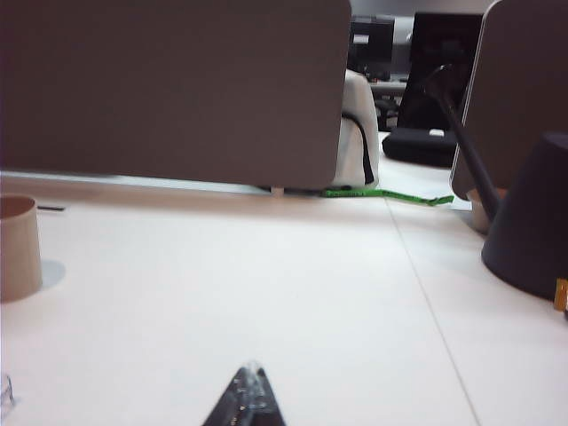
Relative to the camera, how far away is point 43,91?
0.675 m

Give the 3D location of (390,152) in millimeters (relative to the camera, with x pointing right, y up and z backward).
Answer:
(261, 154, -1044)

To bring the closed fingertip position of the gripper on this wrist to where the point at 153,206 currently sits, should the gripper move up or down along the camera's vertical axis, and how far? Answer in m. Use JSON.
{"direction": "up", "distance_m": 0.046}

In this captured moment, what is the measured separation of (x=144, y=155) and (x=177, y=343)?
0.436 meters

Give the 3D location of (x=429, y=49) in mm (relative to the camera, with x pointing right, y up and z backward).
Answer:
(964, 1112, -2776)

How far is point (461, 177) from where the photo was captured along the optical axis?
67.6cm

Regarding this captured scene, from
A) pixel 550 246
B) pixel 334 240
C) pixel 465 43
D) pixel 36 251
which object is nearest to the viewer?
pixel 36 251

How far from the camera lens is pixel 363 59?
383.5 cm

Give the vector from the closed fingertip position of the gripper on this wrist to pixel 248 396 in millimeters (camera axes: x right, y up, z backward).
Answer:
(-22, -102, -211)

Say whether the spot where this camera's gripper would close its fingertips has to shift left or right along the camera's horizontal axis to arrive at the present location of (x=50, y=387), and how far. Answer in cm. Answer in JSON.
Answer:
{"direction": "left", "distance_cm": 17.3}

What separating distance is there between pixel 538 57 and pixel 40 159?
2.753ft

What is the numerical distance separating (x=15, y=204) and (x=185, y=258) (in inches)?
7.40

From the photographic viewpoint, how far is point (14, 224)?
377 mm

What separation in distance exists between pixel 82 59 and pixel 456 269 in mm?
643

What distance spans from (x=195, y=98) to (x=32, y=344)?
438mm

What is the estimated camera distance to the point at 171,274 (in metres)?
0.466

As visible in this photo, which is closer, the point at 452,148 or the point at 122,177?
the point at 122,177

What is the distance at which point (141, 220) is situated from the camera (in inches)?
23.74

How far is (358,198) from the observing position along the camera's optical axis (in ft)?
2.434

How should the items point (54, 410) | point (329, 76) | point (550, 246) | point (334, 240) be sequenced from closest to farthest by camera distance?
1. point (54, 410)
2. point (550, 246)
3. point (334, 240)
4. point (329, 76)

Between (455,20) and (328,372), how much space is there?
2.924 meters

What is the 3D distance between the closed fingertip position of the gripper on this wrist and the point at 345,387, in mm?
255

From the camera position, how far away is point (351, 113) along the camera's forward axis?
2.400ft

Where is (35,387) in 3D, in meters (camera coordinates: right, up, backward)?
(-0.193, -0.134, -0.307)

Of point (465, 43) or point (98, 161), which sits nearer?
point (98, 161)

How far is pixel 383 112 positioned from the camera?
3468 millimetres

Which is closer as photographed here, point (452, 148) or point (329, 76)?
point (329, 76)
